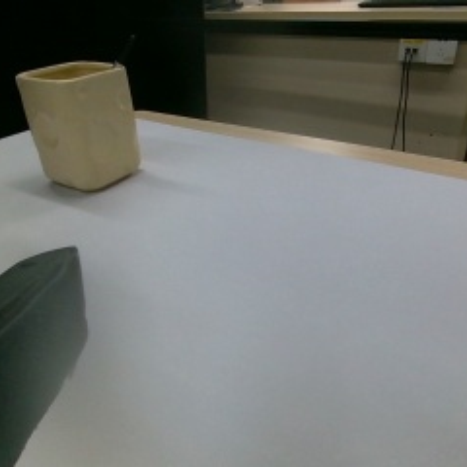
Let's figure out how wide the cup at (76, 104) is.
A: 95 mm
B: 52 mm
A
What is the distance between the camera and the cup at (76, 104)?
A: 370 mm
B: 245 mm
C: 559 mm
A
